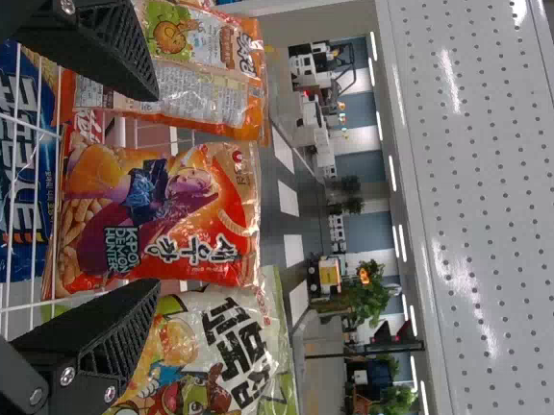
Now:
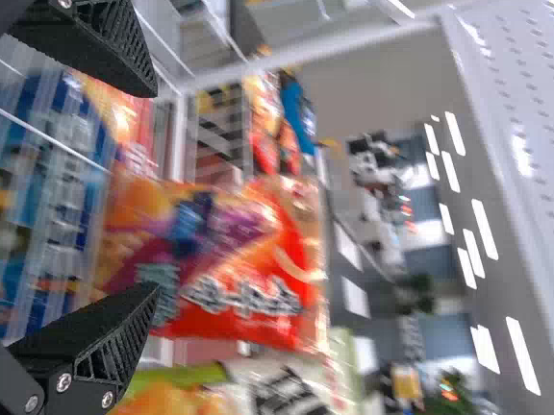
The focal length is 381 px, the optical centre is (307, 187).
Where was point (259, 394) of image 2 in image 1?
[206, 318]
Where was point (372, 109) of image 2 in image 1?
[314, 17]
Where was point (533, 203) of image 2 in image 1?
[421, 178]
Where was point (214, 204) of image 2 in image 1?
[163, 172]
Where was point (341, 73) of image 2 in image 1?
out of view
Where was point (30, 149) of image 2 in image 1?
out of view
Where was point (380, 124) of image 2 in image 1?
[321, 33]
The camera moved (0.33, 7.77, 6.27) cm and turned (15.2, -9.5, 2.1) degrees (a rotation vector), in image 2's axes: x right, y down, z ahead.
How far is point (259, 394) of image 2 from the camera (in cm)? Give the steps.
Match in image 1: (206, 318)
Lens distortion: small
With the camera's turn undone = (206, 318) rotated by (-15.2, 9.5, -2.1) degrees = (270, 442)
Shift in y = 442 − 394 = 48 px
Pixels from centre = 442 − 187 = 255 px
Depth = (focal length × move down − pixels from centre × move ahead) ÷ shift = (381 × 7.77 − 255 × 6.27) ÷ 48 = (2960.37 − 1598.85) ÷ 48 = 1361.52 ÷ 48 = 28.4 cm
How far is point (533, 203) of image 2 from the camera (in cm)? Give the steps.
Match in image 1: (421, 178)
Lens distortion: small
With the camera's turn undone = (421, 178) rotated by (-15.2, 9.5, -2.1) degrees = (501, 278)
Shift in y = 278 − 203 = 75 px
Pixels from centre = 278 − 187 = 91 px
Depth = (focal length × move down − pixels from centre × move ahead) ÷ shift = (381 × 7.77 − 91 × 6.27) ÷ 75 = (2960.37 − 570.57) ÷ 75 = 2389.8 ÷ 75 = 31.9 cm
